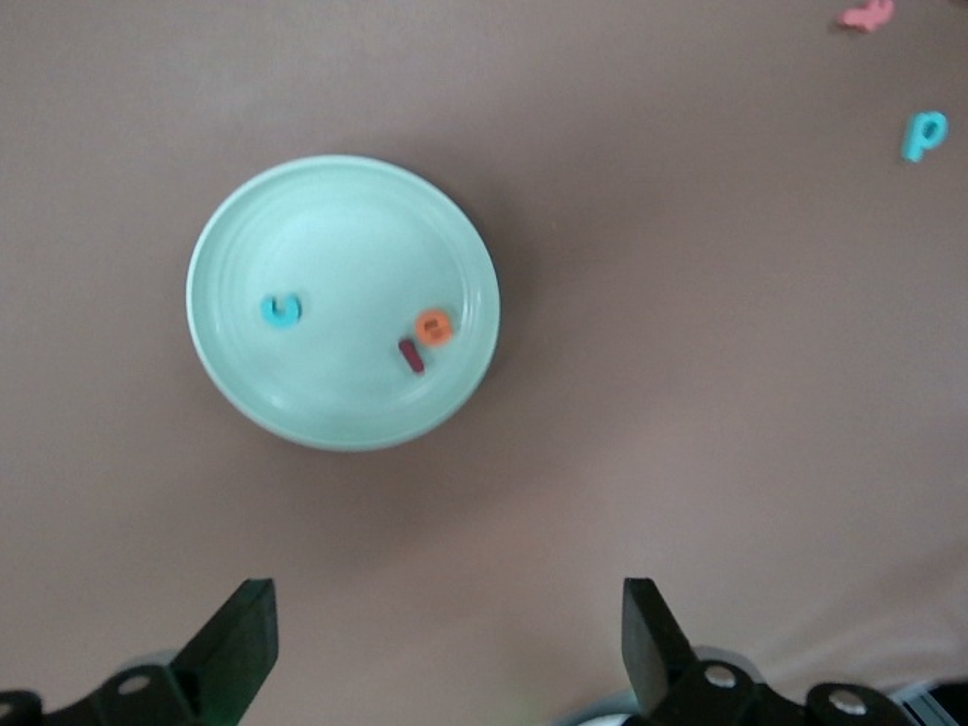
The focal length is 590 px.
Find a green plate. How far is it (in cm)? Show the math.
Pixel: (344, 197)
Endpoints: (186, 303), (499, 303)
Apparent size = 499 - 186 = 313 px
Real size: about 19.7 cm
Distance = focal length * real size / apparent size = 590 * 19.7 / 313 = 37.1 cm
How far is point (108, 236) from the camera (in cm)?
35.9
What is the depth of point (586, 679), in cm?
59.3
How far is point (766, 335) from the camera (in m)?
0.467
